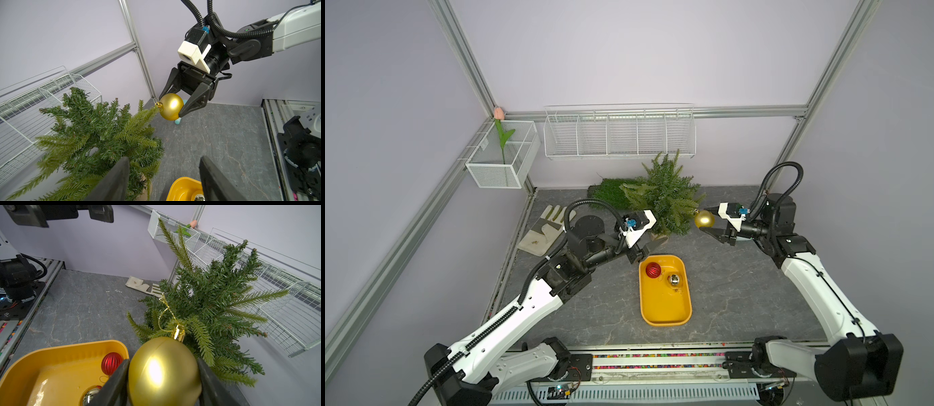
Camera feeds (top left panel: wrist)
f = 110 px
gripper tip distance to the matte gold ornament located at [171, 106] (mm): 139
